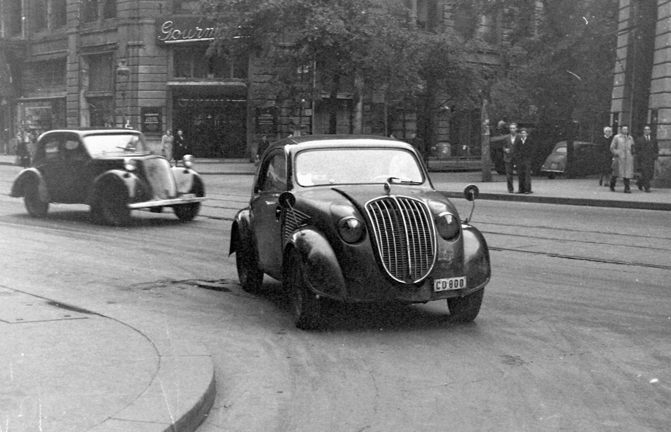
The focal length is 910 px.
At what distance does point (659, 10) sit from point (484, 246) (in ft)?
71.3

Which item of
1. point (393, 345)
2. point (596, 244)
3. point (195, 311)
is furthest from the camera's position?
point (596, 244)

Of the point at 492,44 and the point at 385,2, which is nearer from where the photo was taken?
the point at 385,2

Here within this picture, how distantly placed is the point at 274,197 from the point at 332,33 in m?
24.6

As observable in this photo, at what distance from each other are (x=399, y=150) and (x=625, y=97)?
22.5m

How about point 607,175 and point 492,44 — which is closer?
point 607,175

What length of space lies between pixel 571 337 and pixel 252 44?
29.2m

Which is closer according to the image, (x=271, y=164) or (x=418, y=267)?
(x=418, y=267)

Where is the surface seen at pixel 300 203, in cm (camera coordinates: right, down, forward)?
(-28, -10, 729)

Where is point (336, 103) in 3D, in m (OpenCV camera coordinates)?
(0.03, -4.66, 37.44)

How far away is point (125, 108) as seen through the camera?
40.6m

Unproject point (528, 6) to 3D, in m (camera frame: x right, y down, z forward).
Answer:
(7.43, -8.09, 34.97)

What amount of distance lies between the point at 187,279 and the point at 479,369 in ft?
14.3

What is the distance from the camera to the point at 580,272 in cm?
973

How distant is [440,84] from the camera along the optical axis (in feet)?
126

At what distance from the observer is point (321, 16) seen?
103 feet

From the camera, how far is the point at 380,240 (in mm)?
6668

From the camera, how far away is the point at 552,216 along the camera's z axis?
16.7 m

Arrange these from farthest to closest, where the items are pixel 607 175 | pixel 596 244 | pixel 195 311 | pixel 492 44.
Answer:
pixel 492 44 → pixel 607 175 → pixel 596 244 → pixel 195 311

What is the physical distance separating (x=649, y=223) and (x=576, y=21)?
75.6ft

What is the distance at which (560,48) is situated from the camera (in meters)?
36.7

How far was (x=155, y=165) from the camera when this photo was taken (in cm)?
1486

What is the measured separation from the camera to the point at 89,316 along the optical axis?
692 centimetres
